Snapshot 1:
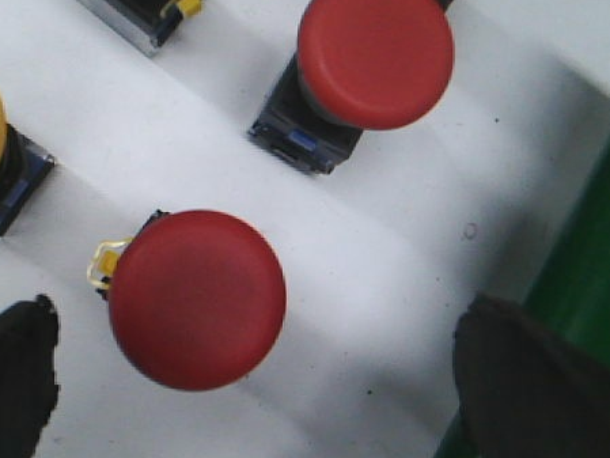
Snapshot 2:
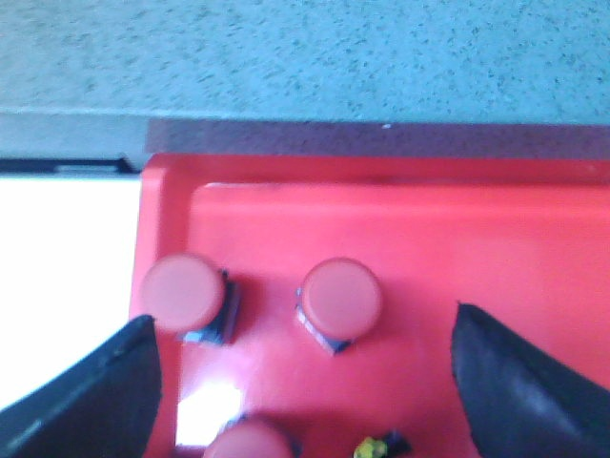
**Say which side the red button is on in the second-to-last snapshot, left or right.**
left

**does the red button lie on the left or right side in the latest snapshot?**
left

